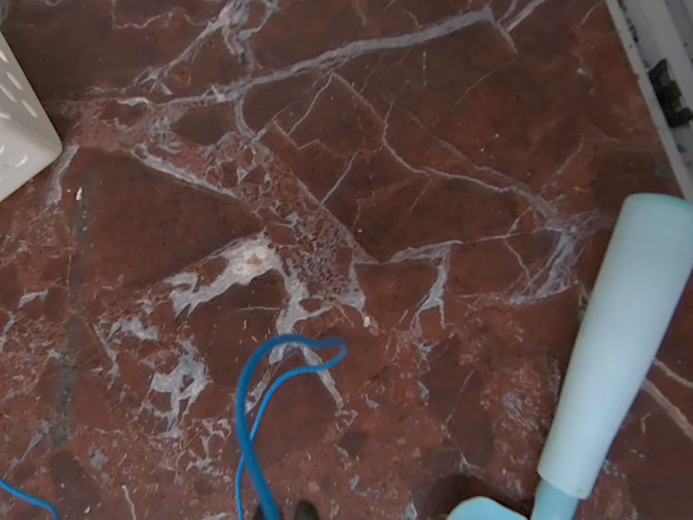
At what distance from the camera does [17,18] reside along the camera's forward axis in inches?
8.99

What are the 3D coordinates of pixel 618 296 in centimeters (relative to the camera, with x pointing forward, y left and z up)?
(19.2, -9.2, -1.1)

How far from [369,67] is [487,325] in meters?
0.115

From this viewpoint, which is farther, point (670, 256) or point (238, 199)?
point (238, 199)

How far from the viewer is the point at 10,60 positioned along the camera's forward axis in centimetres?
21.1

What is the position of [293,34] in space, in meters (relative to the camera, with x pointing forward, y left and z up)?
(0.227, 0.026, 0.097)

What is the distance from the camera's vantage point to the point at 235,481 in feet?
0.692

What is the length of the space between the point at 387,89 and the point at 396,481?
0.153 metres

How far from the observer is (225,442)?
21.2 centimetres

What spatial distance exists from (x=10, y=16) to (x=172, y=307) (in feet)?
0.530

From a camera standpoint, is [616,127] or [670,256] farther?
[616,127]

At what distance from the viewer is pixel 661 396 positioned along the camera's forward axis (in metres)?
0.212

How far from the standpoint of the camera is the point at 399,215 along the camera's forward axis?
0.722 feet

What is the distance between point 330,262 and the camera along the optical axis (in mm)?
219

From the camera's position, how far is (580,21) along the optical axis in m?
0.227

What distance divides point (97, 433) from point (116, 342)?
3.7 cm

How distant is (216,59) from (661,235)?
0.616ft

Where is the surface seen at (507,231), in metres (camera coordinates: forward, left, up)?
(0.219, -0.064, 0.012)

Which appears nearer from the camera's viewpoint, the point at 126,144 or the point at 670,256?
the point at 670,256

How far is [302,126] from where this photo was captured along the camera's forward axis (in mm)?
224
